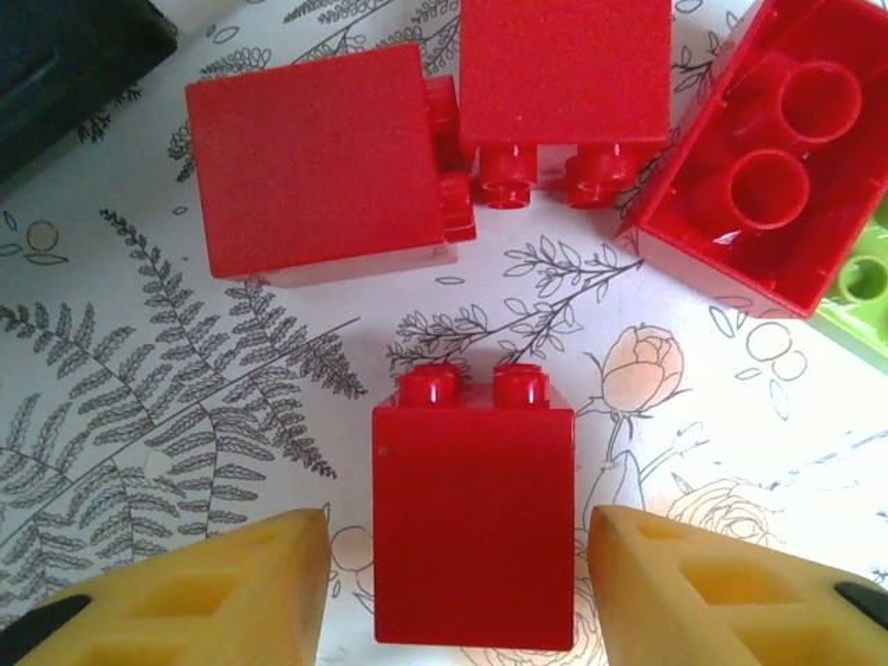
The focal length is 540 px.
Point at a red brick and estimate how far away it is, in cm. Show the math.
Pixel: (475, 521)
Opposite edges: (372, 507), (575, 507)
Size in the image = 575 - 372 = 203 px
Actual size ~ 3.1 cm
Depth = focal length * actual size / size in the image = 540 * 3.1 / 203 = 8.2 cm
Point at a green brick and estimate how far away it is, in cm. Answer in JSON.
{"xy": [854, 285], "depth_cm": 9.7}
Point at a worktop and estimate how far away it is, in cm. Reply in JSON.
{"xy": [167, 403], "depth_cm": 12.1}
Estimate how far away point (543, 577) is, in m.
0.083
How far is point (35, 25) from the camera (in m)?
0.082
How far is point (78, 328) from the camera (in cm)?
12.2
